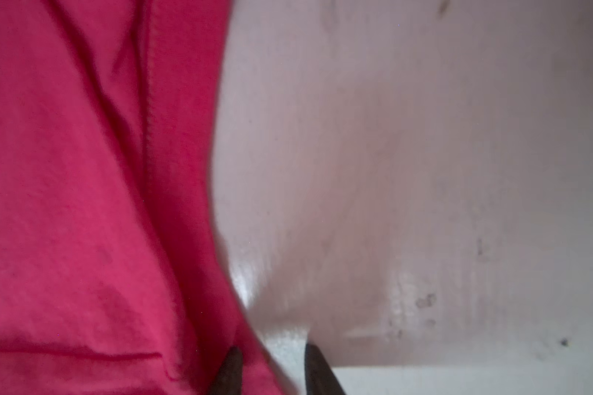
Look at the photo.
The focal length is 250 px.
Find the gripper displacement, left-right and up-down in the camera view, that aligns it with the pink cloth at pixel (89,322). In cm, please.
6.7 to the left, 1.4 up
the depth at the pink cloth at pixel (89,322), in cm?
9.1
